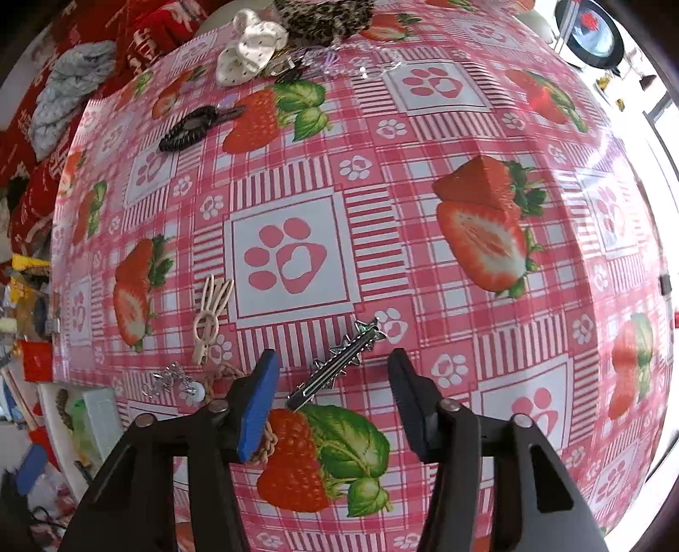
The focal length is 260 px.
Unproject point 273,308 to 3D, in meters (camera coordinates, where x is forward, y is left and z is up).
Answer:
(0.138, 0.032, -0.010)

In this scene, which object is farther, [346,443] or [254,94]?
[254,94]

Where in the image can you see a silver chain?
(168, 380)

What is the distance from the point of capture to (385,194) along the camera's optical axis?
0.136 metres

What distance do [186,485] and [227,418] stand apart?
146 mm

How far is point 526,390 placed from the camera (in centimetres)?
10.7

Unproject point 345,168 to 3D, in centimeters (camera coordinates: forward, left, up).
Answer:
(14.2, -0.8, 7.1)

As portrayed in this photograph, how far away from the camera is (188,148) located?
169 mm

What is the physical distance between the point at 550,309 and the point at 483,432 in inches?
3.78

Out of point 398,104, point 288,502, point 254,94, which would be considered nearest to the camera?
point 288,502

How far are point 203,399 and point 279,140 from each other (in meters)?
0.171

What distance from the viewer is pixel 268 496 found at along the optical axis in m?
0.123

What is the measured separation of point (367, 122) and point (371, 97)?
0.027m

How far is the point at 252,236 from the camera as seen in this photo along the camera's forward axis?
0.146 metres

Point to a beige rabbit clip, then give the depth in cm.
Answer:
(210, 314), 14.1 cm

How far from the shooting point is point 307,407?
0.420ft

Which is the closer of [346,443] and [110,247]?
[346,443]

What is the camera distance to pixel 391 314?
0.417 feet

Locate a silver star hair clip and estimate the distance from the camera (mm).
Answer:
[340,361], 123 mm

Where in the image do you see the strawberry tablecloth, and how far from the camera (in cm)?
(425, 212), 13.1 cm

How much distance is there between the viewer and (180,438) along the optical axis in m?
0.060
